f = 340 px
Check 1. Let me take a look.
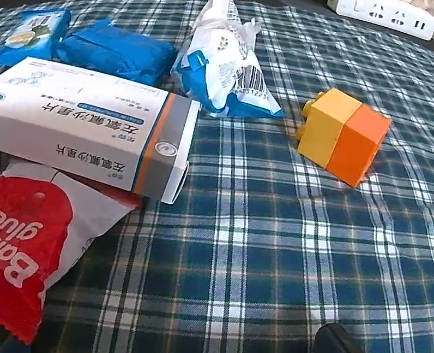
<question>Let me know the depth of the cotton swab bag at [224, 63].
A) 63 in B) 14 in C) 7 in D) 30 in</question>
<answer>C)</answer>
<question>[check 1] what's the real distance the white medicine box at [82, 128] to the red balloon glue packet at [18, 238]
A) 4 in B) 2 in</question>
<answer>B)</answer>
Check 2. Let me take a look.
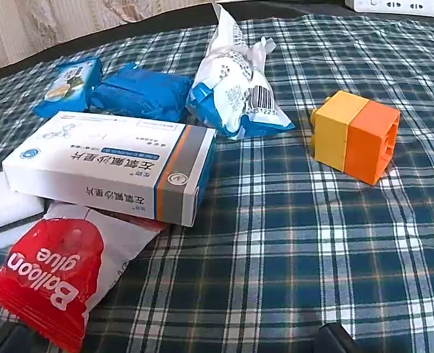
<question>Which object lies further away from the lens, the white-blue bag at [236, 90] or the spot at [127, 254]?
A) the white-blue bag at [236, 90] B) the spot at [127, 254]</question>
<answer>A)</answer>
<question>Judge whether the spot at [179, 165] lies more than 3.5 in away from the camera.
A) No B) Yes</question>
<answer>B)</answer>
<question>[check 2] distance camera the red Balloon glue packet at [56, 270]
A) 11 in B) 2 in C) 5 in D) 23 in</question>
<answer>C)</answer>
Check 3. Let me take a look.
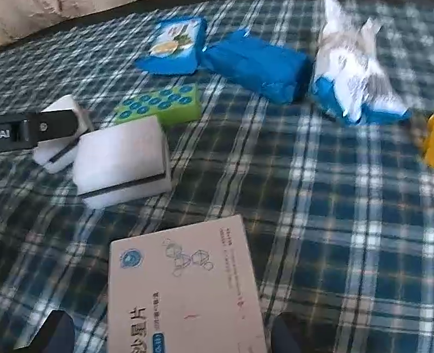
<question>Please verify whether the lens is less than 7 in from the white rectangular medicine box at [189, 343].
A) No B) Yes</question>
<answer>B)</answer>
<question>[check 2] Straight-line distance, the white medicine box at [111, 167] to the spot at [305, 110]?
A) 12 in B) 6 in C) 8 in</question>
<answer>B)</answer>
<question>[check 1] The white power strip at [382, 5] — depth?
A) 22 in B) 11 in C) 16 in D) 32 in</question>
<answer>C)</answer>
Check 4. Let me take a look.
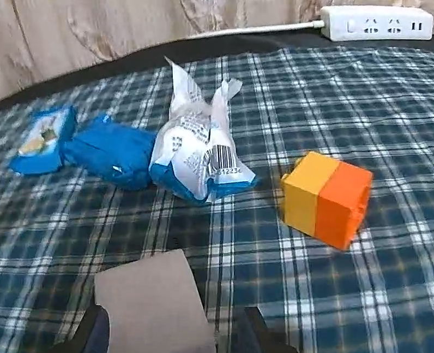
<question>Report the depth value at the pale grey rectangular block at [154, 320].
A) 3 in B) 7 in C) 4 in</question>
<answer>C)</answer>
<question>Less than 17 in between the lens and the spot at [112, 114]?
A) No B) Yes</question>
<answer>B)</answer>
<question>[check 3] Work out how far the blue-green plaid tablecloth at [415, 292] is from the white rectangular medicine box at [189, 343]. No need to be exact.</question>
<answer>4 in</answer>
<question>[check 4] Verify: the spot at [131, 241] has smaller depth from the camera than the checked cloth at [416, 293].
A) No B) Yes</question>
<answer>A)</answer>
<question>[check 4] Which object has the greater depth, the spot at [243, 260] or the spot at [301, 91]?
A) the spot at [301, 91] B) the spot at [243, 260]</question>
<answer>A)</answer>
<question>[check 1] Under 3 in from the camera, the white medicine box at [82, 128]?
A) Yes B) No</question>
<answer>B)</answer>
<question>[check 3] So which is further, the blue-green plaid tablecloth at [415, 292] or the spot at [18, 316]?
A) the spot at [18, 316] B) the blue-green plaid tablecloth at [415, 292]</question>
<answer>A)</answer>
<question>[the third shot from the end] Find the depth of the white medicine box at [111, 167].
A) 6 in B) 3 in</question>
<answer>A)</answer>
